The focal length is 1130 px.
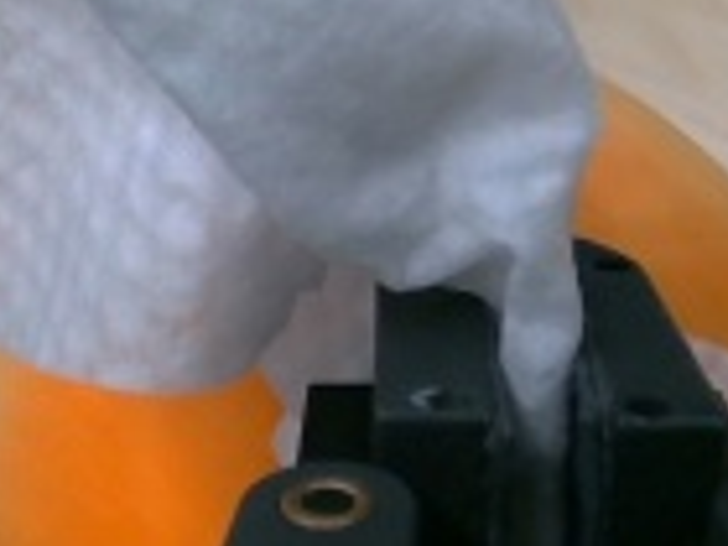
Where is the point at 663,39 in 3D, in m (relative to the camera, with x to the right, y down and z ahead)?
(0.072, -0.056, 0.267)

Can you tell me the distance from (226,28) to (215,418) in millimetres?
59

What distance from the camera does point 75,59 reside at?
0.09 m

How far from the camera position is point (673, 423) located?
0.07 m

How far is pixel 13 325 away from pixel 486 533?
0.06 metres

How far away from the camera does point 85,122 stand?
0.310ft

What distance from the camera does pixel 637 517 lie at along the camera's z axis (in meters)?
0.07

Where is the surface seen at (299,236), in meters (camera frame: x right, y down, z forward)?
(-0.005, -0.003, 0.089)

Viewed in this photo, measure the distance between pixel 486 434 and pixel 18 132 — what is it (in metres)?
0.05

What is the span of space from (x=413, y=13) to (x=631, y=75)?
0.19 meters

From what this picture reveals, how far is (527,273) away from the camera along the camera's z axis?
87mm

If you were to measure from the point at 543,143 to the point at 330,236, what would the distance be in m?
0.02

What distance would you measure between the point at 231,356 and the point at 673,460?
4.5 centimetres

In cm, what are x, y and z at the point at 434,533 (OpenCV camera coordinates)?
(0.5, 1.8, 7.7)

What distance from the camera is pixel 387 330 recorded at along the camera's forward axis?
8.8 centimetres

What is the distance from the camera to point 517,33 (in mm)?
83

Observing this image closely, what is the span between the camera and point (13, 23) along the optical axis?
3.63 inches

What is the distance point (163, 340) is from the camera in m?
0.10
